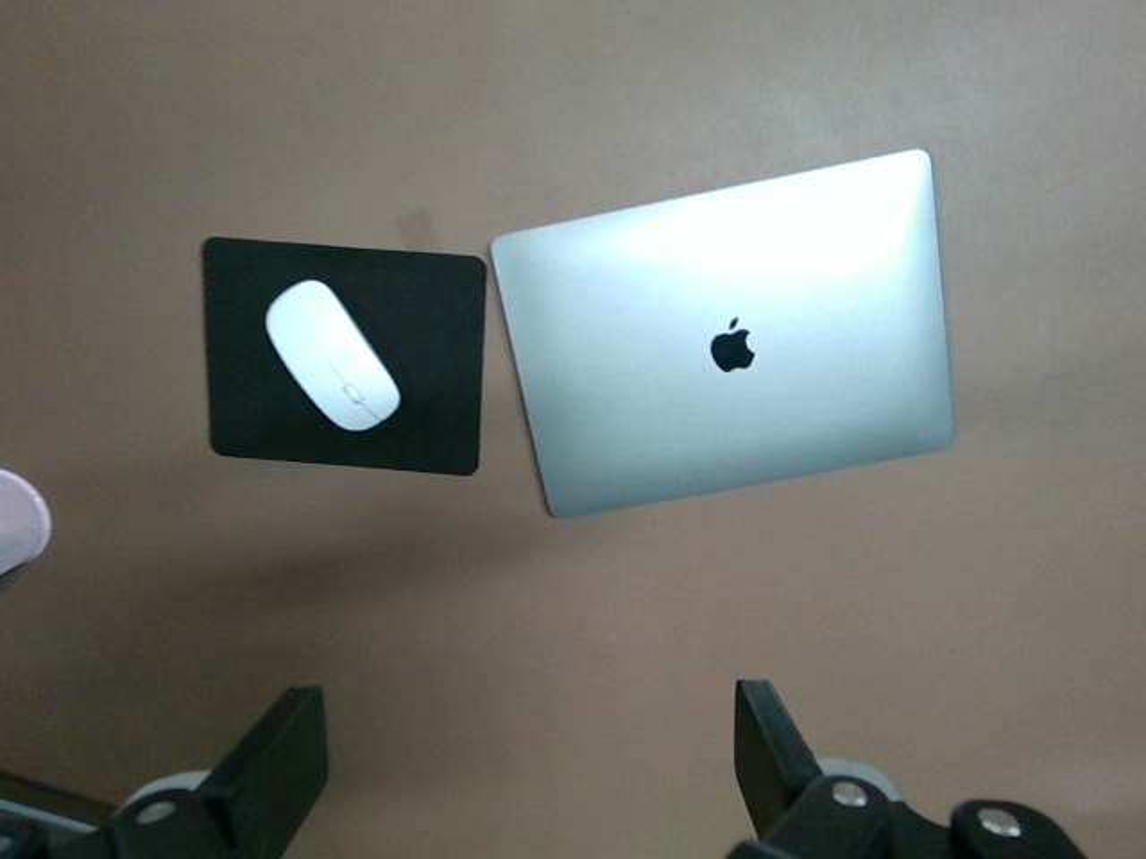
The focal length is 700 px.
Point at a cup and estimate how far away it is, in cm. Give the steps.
Position in the image: (25, 519)
Opposite edges: (25, 480), (25, 562)
Apparent span = 562 - 480 = 82 px
Physical span ~ 6.4 cm
Distance = focal length * physical span / apparent span = 700 * 6.4 / 82 = 54.6 cm
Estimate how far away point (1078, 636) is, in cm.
54.0
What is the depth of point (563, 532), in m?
0.534
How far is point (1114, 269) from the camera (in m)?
0.477
